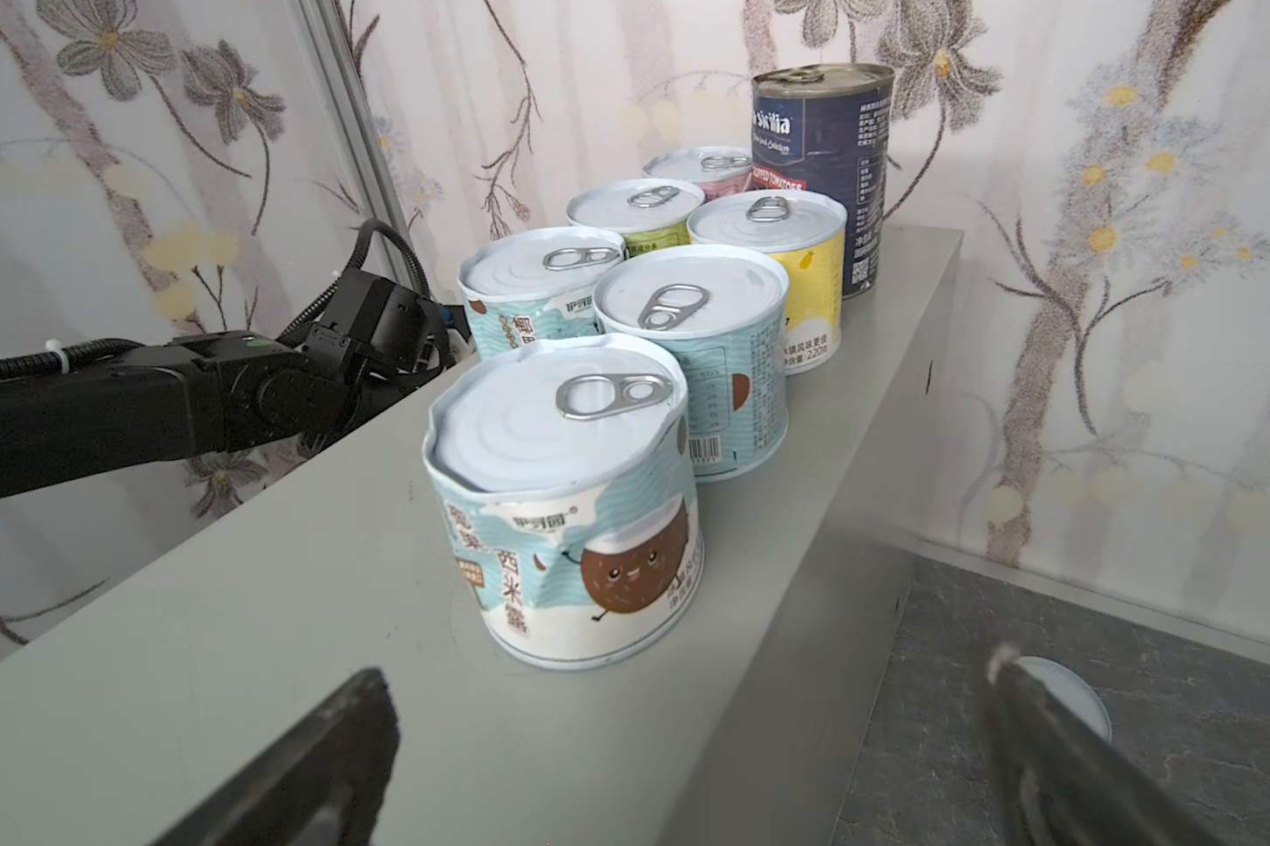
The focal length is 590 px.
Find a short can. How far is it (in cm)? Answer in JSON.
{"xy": [642, 210], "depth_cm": 31.2}
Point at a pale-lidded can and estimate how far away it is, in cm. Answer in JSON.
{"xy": [788, 225], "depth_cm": 27.7}
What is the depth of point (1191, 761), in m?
0.45
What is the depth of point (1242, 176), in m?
0.41
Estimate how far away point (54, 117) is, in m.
0.54
